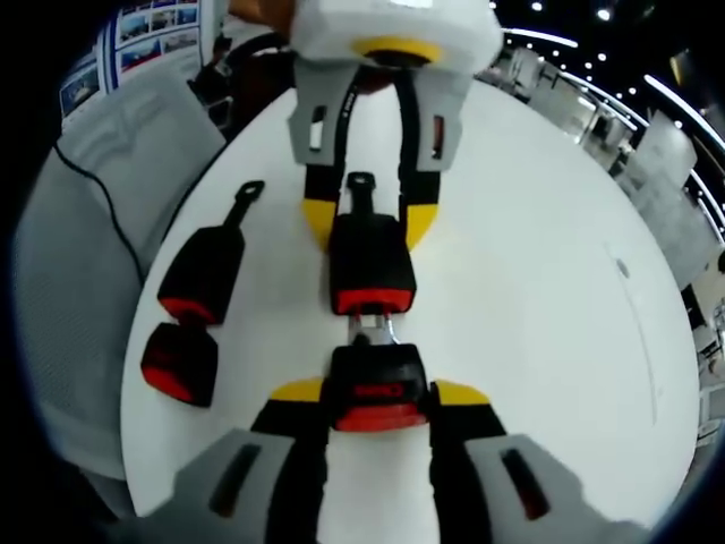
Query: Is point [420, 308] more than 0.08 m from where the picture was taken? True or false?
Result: True.
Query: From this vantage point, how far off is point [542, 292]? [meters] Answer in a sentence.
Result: Point [542, 292] has a depth from the camera of 0.179 m.
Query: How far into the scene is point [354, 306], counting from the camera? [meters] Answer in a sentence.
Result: In camera coordinates, point [354, 306] has a depth of 0.141 m.
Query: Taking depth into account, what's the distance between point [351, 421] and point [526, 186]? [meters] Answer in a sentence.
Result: The estimated distance from point [526, 186] to point [351, 421] is 0.361 m.
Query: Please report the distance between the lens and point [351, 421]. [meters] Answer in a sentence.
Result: The camera's distance to point [351, 421] comes out to 0.102 m.
